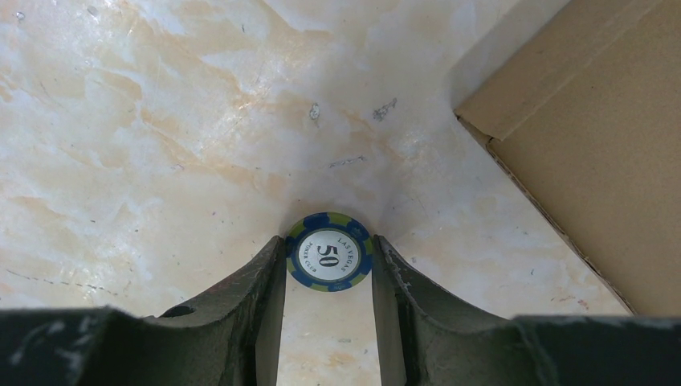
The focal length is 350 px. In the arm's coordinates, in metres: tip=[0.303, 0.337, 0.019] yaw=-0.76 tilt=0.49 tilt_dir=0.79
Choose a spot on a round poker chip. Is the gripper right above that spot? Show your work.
Round poker chip: pixel (329, 245)
Going straight down, the gripper lands at: (331, 243)
Error right in the picture ≈ -0.001 m
Error up in the picture ≈ 0.000 m
Picture right, in the arm's axes = (cos(yaw), sin(yaw)) = (cos(-0.76), sin(-0.76)) = (0.725, -0.689)
Picture up, in the arm's axes = (-sin(yaw), cos(yaw)) = (0.689, 0.725)
Move = error right * picture right + error up * picture up = -0.001 * (0.725, -0.689) + 0.000 * (0.689, 0.725) = (-0.001, 0.001) m
Goal = tip + move = (0.303, 0.337) + (-0.001, 0.001) = (0.302, 0.338) m
Distance to move = sqrt((-0.001)^2 + 0.001^2) = 0.001 m
Lined up (within 0.02 m)? 0.001 < 0.02, so yes
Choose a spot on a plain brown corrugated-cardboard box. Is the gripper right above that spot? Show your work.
Plain brown corrugated-cardboard box: pixel (573, 114)
Going straight down, the gripper lands at: (331, 243)
Error right in the picture ≈ 0.089 m
Error up in the picture ≈ 0.056 m
Picture right, in the arm's axes = (cos(yaw), sin(yaw)) = (cos(-0.76), sin(-0.76)) = (0.725, -0.689)
Picture up, in the arm's axes = (-sin(yaw), cos(yaw)) = (0.689, 0.725)
Move = error right * picture right + error up * picture up = 0.089 * (0.725, -0.689) + 0.056 * (0.689, 0.725) = (0.103, -0.021) m
Goal = tip + move = (0.303, 0.337) + (0.103, -0.021) = (0.406, 0.316) m
Distance to move = sqrt(0.103^2 + (-0.021)^2) = 0.105 m
Lined up (within 0.02 m)? 0.105 >= 0.02, so no
